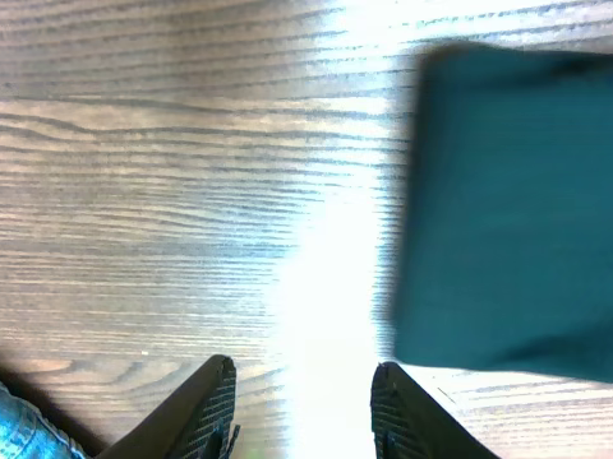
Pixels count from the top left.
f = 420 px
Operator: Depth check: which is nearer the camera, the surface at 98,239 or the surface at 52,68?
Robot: the surface at 52,68
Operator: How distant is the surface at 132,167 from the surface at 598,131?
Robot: 20.6 centimetres
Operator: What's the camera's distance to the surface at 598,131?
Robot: 17.6 centimetres
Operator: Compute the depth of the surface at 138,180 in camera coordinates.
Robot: 19.2 centimetres
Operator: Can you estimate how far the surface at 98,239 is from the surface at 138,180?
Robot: 4.2 centimetres
